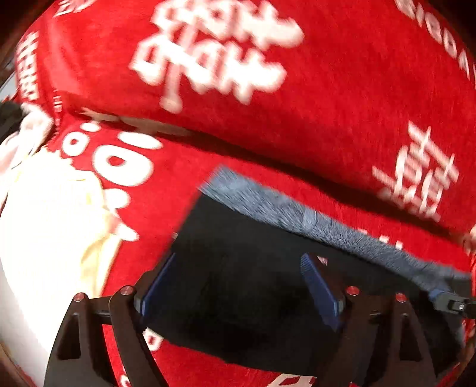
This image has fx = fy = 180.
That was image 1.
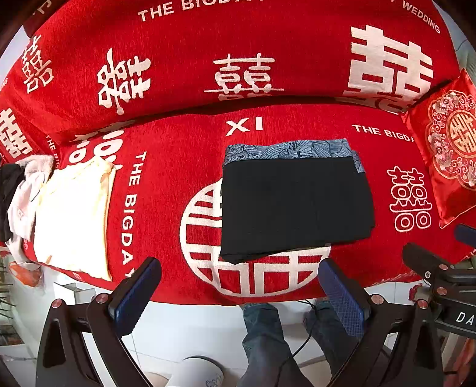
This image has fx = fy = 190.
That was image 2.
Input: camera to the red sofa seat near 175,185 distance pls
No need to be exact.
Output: 42cm.
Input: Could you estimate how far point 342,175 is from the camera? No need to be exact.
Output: Maybe 31cm.
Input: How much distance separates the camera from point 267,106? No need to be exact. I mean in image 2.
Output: That's 49cm.
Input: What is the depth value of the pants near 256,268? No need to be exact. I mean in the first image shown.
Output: That's 18cm.
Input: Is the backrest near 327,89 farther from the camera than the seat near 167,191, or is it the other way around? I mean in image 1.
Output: I'd go with the seat.
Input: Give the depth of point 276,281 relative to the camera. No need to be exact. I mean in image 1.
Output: Looks like 17cm.
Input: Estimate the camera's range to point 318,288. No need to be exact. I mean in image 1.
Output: The depth is 8cm.
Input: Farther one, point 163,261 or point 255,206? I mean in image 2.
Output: Looks like point 163,261.
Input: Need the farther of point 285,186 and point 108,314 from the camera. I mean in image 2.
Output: Point 285,186 is further.
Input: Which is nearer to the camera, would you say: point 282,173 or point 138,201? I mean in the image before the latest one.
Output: Point 138,201.
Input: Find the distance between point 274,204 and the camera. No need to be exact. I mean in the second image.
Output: Close to 31cm.
